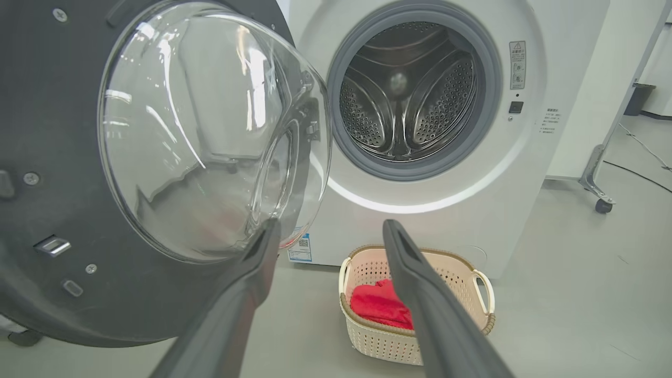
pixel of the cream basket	column 462, row 272
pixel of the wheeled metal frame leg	column 588, row 177
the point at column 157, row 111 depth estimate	196 millimeters
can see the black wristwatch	no
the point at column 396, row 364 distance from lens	500 millimeters
